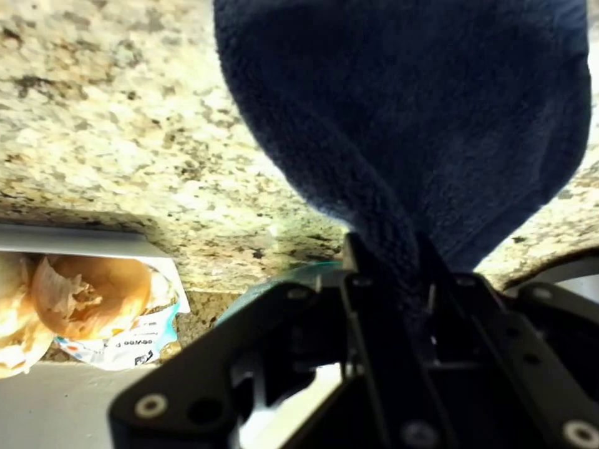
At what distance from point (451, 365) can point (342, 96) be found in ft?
0.325

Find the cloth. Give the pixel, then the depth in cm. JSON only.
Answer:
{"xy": [428, 118], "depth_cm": 16.4}

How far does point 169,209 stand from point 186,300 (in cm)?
25.0

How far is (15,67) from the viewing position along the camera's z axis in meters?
0.210

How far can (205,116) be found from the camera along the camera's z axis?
24.4 centimetres

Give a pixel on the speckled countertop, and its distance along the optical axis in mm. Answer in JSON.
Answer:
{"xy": [92, 137], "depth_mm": 266}

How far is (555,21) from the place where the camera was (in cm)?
16.0

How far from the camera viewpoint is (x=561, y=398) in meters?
0.075

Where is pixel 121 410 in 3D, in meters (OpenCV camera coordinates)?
(-0.031, 0.033, 0.081)

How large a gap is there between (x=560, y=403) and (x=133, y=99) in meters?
0.221

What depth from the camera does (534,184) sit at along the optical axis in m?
0.174

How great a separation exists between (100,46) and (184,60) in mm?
35

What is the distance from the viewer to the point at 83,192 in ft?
1.099

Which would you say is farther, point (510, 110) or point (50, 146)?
point (50, 146)

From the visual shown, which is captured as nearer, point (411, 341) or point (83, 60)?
point (411, 341)

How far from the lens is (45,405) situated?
0.590 metres

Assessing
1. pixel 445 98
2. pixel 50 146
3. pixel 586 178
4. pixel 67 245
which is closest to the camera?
pixel 445 98

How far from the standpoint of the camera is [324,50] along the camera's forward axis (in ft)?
0.513

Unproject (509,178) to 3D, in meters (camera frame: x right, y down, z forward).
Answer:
(0.079, -0.018, 0.171)
